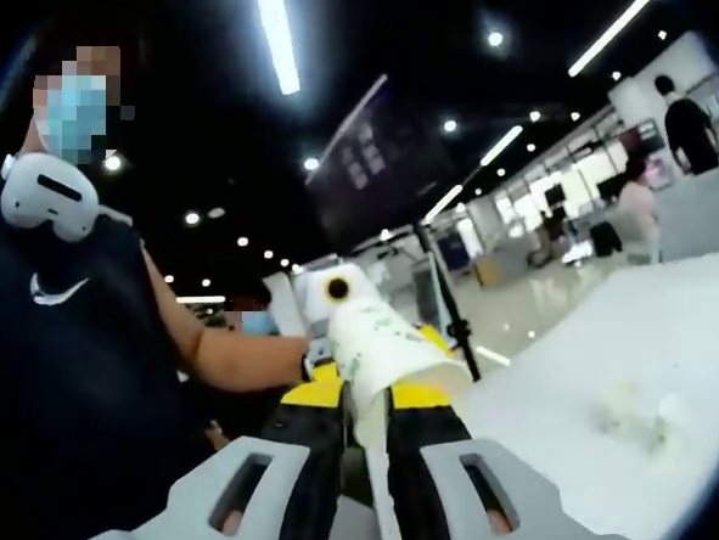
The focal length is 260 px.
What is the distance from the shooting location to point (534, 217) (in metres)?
4.721

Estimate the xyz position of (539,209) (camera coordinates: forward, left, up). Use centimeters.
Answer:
(463.1, -401.1, 133.3)

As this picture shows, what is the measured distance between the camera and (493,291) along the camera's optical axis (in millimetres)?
5013

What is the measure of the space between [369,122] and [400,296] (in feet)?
19.722

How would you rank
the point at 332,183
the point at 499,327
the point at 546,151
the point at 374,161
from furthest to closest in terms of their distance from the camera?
the point at 546,151, the point at 499,327, the point at 332,183, the point at 374,161

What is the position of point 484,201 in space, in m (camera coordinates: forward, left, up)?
(5.324, -2.892, 1.584)

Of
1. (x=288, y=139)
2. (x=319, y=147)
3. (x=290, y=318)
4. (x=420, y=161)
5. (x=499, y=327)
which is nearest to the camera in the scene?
(x=420, y=161)

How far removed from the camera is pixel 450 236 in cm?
582.6

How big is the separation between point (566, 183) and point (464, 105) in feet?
11.637

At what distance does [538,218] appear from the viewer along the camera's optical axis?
15.319 feet

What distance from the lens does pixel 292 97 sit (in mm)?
1859

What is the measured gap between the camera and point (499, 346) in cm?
265.0

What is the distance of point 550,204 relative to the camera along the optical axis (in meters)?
3.603

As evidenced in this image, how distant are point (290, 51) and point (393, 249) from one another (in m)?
5.692

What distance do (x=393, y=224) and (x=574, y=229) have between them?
5589 mm

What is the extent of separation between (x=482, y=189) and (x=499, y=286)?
227.6cm

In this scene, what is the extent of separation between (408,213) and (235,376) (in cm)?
57.3

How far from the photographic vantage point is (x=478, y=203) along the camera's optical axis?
5.402m

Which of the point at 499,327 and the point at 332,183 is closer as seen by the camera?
the point at 332,183

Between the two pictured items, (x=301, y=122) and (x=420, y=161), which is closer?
(x=420, y=161)

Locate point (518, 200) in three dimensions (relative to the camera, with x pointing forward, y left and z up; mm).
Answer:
(4898, -3607, 1578)

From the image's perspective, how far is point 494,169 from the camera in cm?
515.1

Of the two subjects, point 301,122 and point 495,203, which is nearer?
point 301,122
